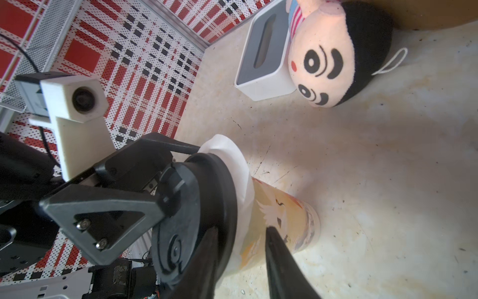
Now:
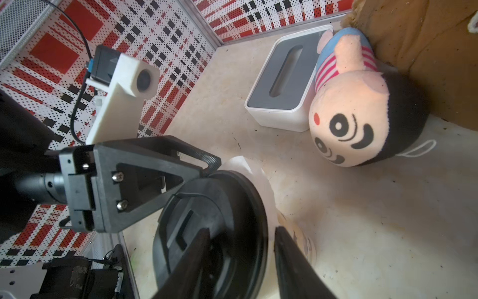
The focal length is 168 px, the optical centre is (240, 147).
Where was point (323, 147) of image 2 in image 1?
[306, 91]
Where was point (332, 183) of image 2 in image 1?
[326, 126]
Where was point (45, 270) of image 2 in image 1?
[90, 273]
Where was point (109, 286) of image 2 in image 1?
[150, 280]
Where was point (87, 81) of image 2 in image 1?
moved
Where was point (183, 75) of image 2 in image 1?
[179, 83]
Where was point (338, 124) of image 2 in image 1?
[310, 60]
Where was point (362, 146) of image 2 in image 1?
[336, 73]
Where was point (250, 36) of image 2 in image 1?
[232, 28]
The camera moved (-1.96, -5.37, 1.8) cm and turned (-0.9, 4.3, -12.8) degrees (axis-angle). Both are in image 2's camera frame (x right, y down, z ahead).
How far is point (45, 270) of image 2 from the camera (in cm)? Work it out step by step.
Same point in image 1: (90, 273)
Lens distortion: small, but non-square pixels can throw off triangulation
Depth by eye: about 31.8 cm
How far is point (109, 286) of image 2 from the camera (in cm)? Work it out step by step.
Same point in image 1: (150, 280)
Lens distortion: small, but non-square pixels can throw off triangulation
Depth by eye: about 37.5 cm
